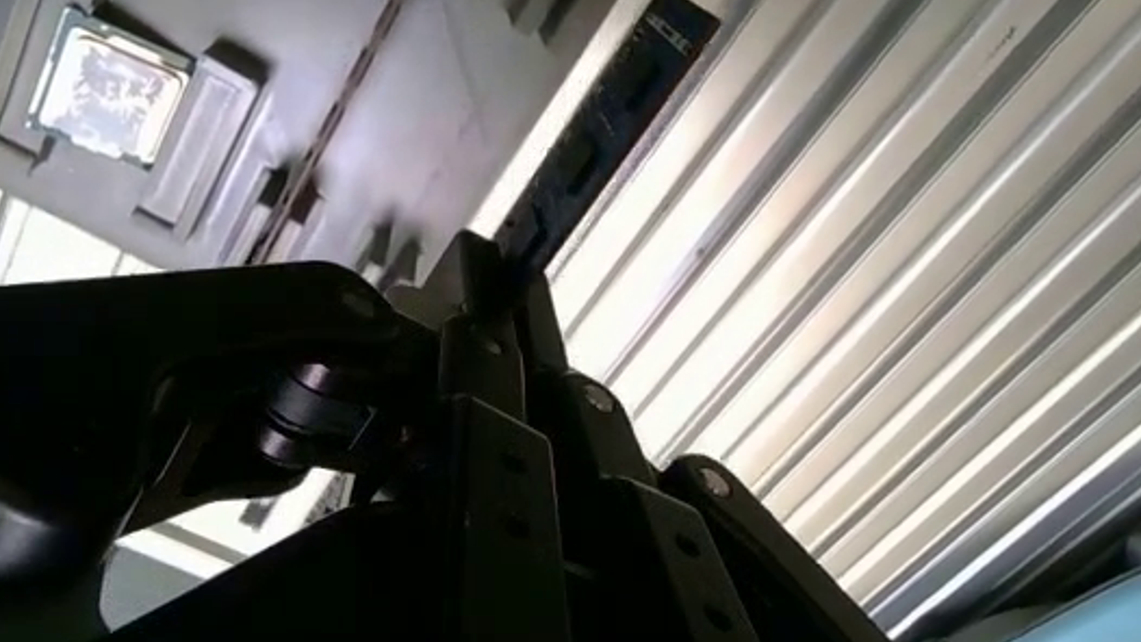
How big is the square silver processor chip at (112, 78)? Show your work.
Real size ≈ 3.5 cm
Endpoints: (82, 149), (131, 35)
Size in the image = √((131 - 82)² + (149 - 35)²) = 124 px
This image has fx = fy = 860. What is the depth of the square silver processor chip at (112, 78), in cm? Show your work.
Depth = focal length · real size / size in the image = 860 · 3.5 / 124 = 24.3 cm
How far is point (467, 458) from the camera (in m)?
0.09
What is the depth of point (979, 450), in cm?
31.0
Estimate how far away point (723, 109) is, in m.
0.25
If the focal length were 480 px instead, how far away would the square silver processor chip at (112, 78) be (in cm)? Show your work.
Depth = focal length · real size / size in the image = 480 · 3.5 / 124 = 13.5 cm
